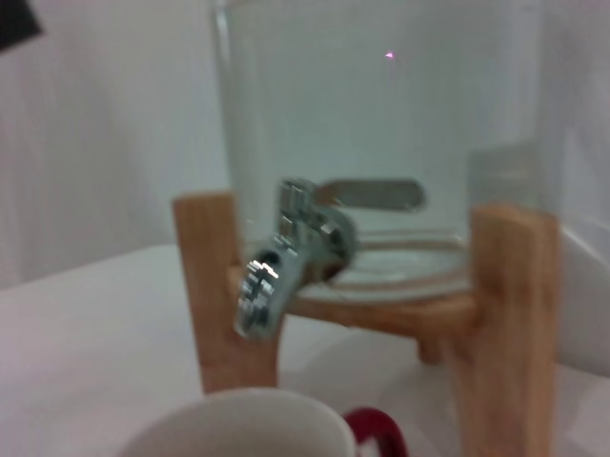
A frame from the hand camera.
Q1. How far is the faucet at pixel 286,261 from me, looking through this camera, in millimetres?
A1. 224 millimetres.

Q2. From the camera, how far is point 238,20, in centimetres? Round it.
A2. 24 centimetres.

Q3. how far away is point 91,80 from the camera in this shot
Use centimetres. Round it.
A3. 75 centimetres.

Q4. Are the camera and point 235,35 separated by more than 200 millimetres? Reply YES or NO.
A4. YES.

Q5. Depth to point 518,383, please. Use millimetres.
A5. 237 millimetres.

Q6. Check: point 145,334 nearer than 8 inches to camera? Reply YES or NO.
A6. NO.

